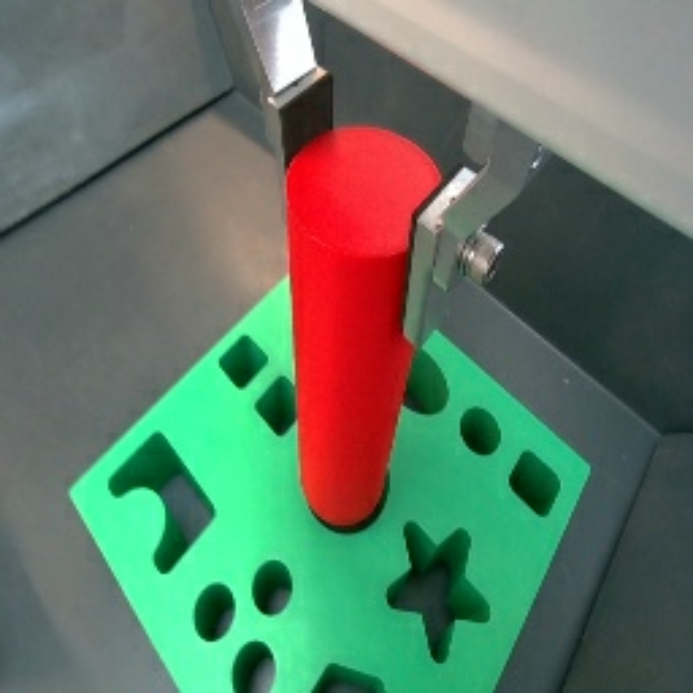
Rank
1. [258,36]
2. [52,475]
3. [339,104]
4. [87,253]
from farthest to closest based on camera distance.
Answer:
[339,104], [87,253], [52,475], [258,36]

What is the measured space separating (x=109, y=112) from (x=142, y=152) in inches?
1.74

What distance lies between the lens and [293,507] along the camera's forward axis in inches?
9.79

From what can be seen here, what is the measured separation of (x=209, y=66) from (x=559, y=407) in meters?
0.487

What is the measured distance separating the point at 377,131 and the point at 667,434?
32.1 centimetres

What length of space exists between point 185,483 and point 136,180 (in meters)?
0.281

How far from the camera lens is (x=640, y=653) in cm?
23.9

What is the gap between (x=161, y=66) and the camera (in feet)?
1.616

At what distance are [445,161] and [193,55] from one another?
33.6cm

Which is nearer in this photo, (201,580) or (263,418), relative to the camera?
(201,580)

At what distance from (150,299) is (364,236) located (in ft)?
1.033

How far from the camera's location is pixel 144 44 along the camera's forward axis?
48.3 cm

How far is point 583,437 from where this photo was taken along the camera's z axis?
32.9 centimetres

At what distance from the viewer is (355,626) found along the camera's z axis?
0.221 meters

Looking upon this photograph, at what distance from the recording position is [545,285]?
35.3cm

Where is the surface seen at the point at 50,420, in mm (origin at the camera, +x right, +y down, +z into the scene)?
(-224, 44, 325)

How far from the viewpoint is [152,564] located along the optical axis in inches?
9.15

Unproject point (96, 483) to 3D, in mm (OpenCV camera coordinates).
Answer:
(-146, 62, 252)

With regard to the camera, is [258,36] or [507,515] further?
[507,515]

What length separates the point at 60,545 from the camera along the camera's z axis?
0.284m

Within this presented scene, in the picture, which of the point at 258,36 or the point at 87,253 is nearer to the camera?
the point at 258,36

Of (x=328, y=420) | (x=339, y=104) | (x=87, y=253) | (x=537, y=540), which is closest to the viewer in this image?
(x=328, y=420)

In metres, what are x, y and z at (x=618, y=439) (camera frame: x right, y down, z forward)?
(0.220, 0.055, 0.330)
